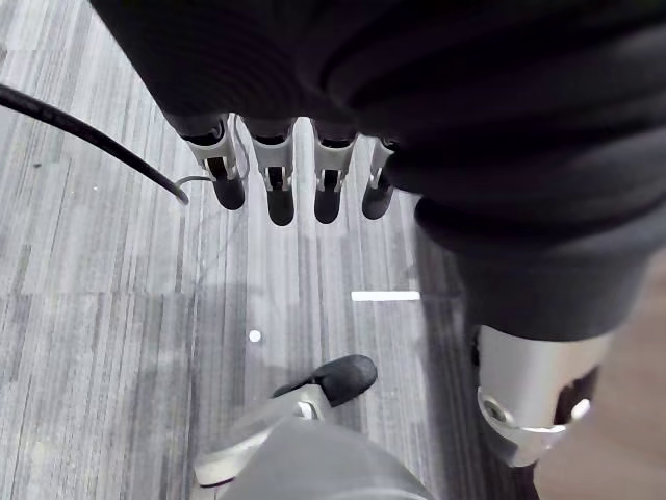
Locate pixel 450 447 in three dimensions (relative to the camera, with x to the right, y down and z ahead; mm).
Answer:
(185, 322, 543)

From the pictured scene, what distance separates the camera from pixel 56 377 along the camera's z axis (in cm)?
54.3

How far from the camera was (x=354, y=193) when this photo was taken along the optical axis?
26.73 inches

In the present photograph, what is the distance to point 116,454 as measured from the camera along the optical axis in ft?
1.694

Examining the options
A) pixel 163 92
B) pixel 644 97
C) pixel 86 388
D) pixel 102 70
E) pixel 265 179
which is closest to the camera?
pixel 644 97

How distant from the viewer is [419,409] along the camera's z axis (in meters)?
0.561

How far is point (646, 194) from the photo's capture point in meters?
0.044

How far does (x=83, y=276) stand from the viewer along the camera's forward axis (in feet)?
1.942

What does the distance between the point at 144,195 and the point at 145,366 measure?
13.18 inches

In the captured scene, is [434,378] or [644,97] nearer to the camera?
[644,97]

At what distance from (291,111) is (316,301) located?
53.4cm

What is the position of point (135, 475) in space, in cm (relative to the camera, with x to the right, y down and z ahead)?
(-33.6, 35.1, 51.1)

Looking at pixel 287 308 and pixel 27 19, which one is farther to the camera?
pixel 27 19

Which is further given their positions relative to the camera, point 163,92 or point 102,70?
point 102,70

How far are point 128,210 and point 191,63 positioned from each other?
0.687 meters

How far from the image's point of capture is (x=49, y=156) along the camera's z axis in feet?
2.140

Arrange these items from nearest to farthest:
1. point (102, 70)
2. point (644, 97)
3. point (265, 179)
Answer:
point (644, 97) → point (265, 179) → point (102, 70)

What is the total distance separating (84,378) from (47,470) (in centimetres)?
14.7

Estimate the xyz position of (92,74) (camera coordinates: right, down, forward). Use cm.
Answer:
(-55.7, -41.2, 69.8)

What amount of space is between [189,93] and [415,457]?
2.023 feet

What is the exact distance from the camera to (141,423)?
532mm

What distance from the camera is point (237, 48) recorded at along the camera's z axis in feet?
0.209

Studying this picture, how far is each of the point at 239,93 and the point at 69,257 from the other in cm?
71.9
